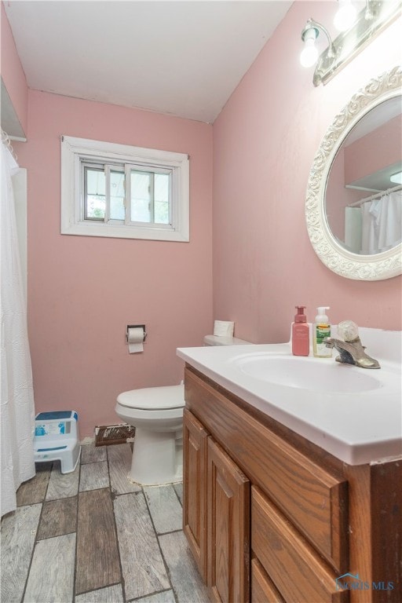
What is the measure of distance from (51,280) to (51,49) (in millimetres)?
1325

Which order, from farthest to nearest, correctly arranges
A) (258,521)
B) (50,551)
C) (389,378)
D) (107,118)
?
(107,118) > (50,551) > (389,378) > (258,521)

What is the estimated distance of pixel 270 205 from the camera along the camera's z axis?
5.16 ft

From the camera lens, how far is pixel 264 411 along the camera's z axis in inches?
23.3

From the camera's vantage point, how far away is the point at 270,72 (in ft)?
5.20

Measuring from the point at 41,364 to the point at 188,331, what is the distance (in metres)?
1.04

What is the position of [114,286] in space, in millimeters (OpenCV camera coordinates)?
(-621, -104, 2166)

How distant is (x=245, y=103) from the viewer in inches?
73.2

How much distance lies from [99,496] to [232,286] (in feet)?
4.59

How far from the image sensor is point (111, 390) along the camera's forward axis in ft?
7.10

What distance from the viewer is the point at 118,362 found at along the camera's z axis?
218 centimetres

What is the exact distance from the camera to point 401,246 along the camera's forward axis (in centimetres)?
88

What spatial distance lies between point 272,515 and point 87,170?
2.31 m

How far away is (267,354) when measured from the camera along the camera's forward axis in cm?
111

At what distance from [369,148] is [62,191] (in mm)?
1824

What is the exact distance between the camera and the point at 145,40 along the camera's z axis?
162 centimetres

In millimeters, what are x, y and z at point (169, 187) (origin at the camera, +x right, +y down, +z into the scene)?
(-243, -895, 2371)

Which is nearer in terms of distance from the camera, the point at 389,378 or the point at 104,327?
the point at 389,378

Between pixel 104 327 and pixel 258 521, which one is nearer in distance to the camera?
pixel 258 521

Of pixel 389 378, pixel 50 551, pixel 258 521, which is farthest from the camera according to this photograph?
pixel 50 551

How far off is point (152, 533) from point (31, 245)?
178 cm

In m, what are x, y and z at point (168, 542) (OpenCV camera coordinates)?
(-0.13, 0.99, 1.24)
